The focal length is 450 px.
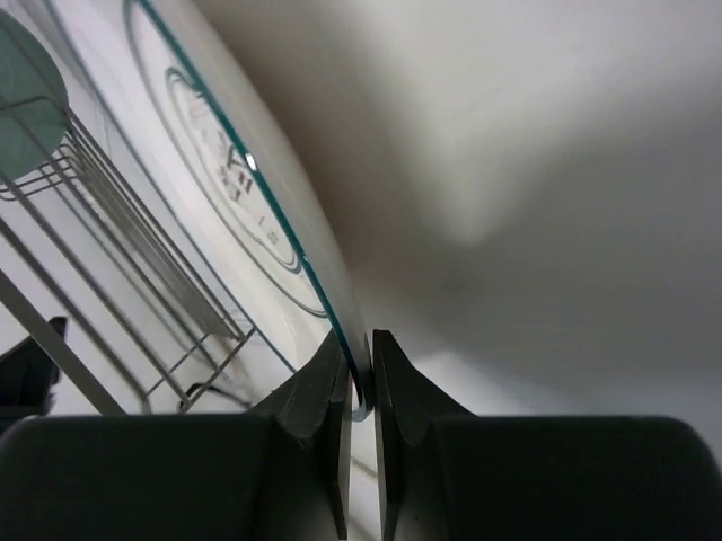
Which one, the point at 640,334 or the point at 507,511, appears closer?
the point at 507,511

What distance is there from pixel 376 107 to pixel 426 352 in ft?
0.309

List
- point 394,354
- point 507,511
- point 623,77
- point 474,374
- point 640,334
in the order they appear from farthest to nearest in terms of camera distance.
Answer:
1. point 474,374
2. point 394,354
3. point 640,334
4. point 623,77
5. point 507,511

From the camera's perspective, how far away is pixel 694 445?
32 mm

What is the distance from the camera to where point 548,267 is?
0.098 metres

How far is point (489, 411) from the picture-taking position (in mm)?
163

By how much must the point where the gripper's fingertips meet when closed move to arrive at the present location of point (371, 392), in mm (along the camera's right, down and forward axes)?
(4, 12, -22)

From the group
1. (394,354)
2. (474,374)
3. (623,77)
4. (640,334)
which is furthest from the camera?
(474,374)

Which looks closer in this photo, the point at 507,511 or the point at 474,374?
the point at 507,511

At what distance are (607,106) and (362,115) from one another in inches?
2.39

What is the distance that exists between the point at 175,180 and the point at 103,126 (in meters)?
0.107

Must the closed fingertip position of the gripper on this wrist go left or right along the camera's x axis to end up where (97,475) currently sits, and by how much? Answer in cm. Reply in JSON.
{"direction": "left", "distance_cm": 1.6}

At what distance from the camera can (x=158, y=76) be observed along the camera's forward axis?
0.617 feet

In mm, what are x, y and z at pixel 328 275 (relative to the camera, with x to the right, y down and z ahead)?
(-10, 0, 115)

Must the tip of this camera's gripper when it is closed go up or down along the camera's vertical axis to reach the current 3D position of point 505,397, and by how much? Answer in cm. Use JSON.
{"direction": "down", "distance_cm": 1.9}

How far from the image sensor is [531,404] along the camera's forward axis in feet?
0.458

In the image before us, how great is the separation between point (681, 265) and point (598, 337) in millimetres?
29

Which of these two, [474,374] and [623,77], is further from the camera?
[474,374]

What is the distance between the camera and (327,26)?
104 millimetres

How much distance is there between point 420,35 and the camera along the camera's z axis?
86 mm

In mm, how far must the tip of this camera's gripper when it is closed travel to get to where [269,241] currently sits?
68

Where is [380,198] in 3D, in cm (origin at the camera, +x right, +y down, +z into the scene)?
(0.3, -2.3, 13.0)

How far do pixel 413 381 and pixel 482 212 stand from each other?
42mm

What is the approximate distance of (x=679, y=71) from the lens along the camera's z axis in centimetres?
6.1

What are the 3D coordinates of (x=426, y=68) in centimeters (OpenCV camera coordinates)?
(1.2, -4.2, 9.0)

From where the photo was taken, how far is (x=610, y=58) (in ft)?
0.213

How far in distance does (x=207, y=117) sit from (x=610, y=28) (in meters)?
0.146
